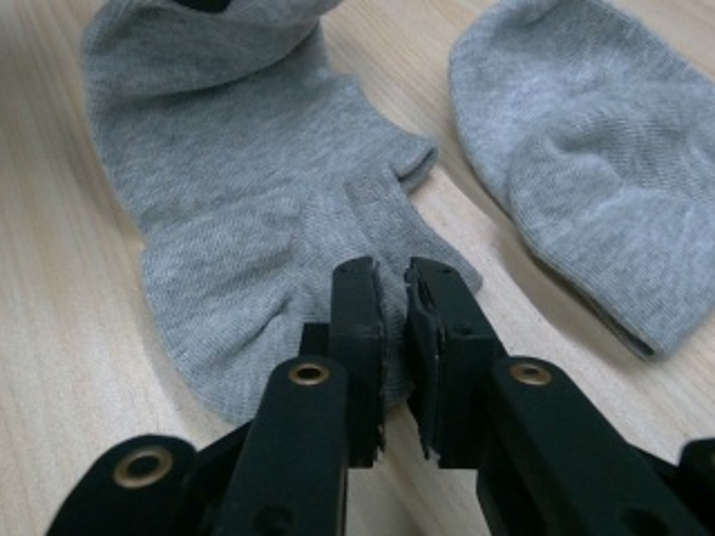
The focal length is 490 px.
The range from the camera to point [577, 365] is 4.3 inches.
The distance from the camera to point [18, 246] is 5.3 inches.
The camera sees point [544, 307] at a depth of 4.6 inches.
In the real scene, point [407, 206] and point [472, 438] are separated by 2.1 inches, point to point.
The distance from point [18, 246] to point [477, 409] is 5.2 inches.
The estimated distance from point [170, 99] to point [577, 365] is 4.8 inches.
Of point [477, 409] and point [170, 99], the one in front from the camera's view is point [477, 409].
